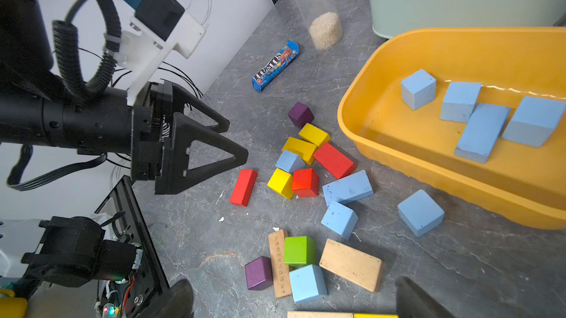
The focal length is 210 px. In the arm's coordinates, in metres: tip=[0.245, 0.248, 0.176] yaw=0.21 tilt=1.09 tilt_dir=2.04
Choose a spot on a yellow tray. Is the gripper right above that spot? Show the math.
Yellow tray: at (538, 186)
Going straight down, the gripper lands at: (364, 302)
Offset right in the picture ≈ 0.174 m
Offset up in the picture ≈ 0.084 m
Picture right, in the arm's axes = (cos(yaw), sin(yaw)) = (cos(0.21), sin(0.21)) = (0.978, 0.208)
Picture up, in the arm's axes = (-sin(yaw), cos(yaw)) = (-0.208, 0.978)
Move = offset right × picture right + offset up × picture up = 0.174 × (0.978, 0.208) + 0.084 × (-0.208, 0.978) = (0.153, 0.118) m
Target = tip + move = (0.245, 0.248) + (0.153, 0.118) = (0.398, 0.366) m
Distance to move = √(0.153² + 0.118²) = 0.193 m
Lined up (within 0.02 m)? 0.193 ≥ 0.02, so no
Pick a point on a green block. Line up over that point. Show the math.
Green block: at (300, 245)
Going straight down, the gripper lands at: (364, 302)
Offset right in the picture ≈ -0.060 m
Offset up in the picture ≈ 0.054 m
Picture right, in the arm's axes = (cos(yaw), sin(yaw)) = (cos(0.21), sin(0.21)) = (0.978, 0.208)
Picture up, in the arm's axes = (-sin(yaw), cos(yaw)) = (-0.208, 0.978)
Move = offset right × picture right + offset up × picture up = -0.060 × (0.978, 0.208) + 0.054 × (-0.208, 0.978) = (-0.070, 0.040) m
Target = tip + move = (0.245, 0.248) + (-0.070, 0.040) = (0.175, 0.288) m
Distance to move = √((-0.070)² + 0.040²) = 0.081 m
Lined up already (within 0.02 m)? 0.081 ≥ 0.02, so no
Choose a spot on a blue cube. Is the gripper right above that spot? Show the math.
Blue cube: at (421, 213)
Going straight down, the gripper lands at: (364, 302)
Offset right in the picture ≈ 0.072 m
Offset up in the picture ≈ 0.069 m
Picture right, in the arm's axes = (cos(yaw), sin(yaw)) = (cos(0.21), sin(0.21)) = (0.978, 0.208)
Picture up, in the arm's axes = (-sin(yaw), cos(yaw)) = (-0.208, 0.978)
Move = offset right × picture right + offset up × picture up = 0.072 × (0.978, 0.208) + 0.069 × (-0.208, 0.978) = (0.056, 0.082) m
Target = tip + move = (0.245, 0.248) + (0.056, 0.082) = (0.301, 0.330) m
Distance to move = √(0.056² + 0.082²) = 0.099 m
Lined up (within 0.02 m)? 0.099 ≥ 0.02, so no
